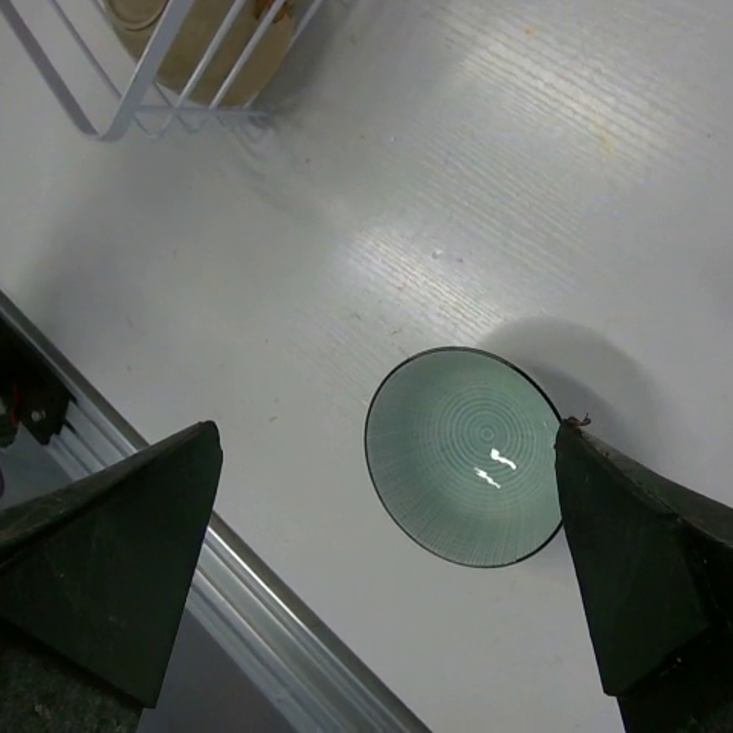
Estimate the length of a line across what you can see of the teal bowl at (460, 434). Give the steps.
True span ~ 11.0 cm
Edge pixels: (462, 348), (462, 564)
Span in pixels = 564 - 348 = 216 px
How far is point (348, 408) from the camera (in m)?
0.399
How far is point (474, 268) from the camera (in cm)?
33.8
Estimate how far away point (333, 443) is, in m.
0.411
